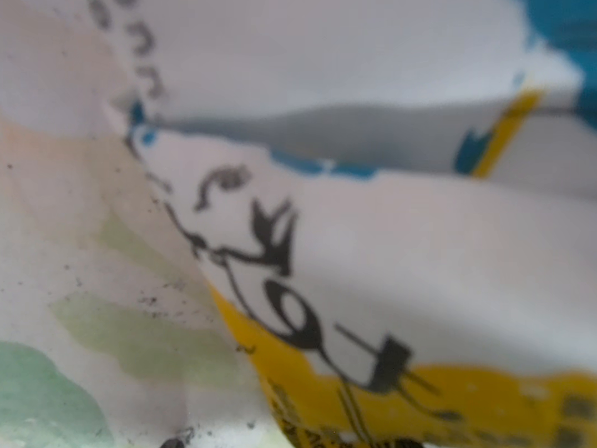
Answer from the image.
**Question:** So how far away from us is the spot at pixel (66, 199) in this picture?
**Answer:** Around 7.9 cm.

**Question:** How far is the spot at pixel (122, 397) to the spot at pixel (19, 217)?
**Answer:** About 4.7 cm, straight-line.

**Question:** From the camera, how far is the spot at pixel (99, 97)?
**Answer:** Close to 7.4 cm.

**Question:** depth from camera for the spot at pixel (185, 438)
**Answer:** Depth: 9.6 cm.

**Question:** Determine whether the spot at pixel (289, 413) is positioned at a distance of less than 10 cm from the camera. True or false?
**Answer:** true

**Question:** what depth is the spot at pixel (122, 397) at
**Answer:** That's 9.2 cm.

